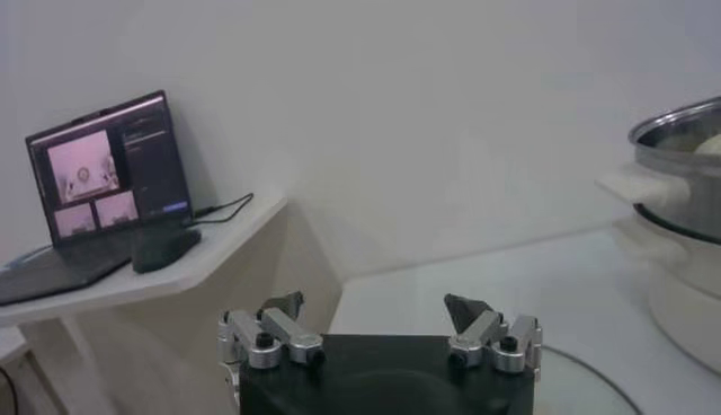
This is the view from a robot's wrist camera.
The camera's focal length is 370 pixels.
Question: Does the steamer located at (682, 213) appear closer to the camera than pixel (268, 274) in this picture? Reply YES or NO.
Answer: YES.

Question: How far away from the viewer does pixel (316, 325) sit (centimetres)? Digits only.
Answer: 81.5

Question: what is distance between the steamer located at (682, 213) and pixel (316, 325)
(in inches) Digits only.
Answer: 26.5

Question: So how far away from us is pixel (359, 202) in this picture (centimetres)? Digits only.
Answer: 71.9

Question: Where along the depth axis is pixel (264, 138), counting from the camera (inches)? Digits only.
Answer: 27.9

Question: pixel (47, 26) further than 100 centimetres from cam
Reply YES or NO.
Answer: NO.

